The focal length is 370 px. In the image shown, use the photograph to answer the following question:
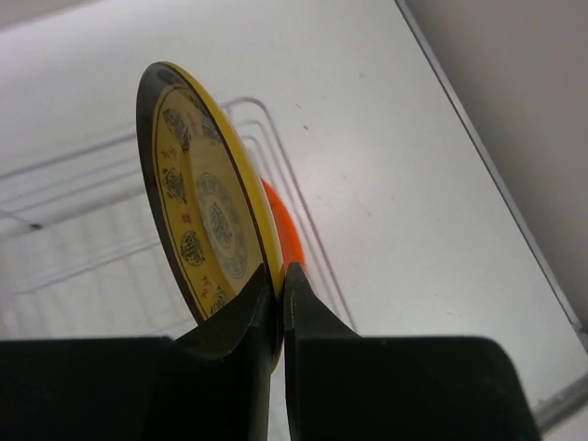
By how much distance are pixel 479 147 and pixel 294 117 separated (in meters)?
0.252

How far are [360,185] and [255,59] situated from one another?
0.685 feet

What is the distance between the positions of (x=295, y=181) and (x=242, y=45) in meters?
0.190

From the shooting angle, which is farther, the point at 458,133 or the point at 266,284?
the point at 458,133

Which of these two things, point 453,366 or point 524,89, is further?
point 524,89

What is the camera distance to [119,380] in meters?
0.031

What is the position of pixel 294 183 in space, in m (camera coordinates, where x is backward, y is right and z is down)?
(-0.452, 0.001, -0.046)

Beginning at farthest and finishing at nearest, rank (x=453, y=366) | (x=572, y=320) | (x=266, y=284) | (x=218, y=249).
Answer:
(x=572, y=320), (x=218, y=249), (x=266, y=284), (x=453, y=366)

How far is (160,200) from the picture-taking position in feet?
0.740

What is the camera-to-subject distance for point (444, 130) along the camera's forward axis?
490 mm

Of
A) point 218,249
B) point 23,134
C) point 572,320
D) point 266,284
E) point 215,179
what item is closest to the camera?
point 266,284

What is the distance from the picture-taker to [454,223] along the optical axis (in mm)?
471

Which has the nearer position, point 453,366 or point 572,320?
point 453,366

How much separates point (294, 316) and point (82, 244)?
1.304 ft

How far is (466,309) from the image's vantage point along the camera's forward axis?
45.5cm

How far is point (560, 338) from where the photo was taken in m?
0.467

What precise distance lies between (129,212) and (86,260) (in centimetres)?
7.0

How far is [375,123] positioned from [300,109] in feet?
0.324

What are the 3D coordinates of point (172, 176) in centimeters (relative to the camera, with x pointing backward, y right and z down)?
(-21.5, -7.1, -2.6)

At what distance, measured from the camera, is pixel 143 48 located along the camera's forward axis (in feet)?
1.487

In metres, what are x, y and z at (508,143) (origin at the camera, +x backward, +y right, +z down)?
(-0.491, 0.288, -0.104)

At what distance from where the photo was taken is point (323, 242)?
44.6cm

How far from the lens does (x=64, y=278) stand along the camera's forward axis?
1.316ft
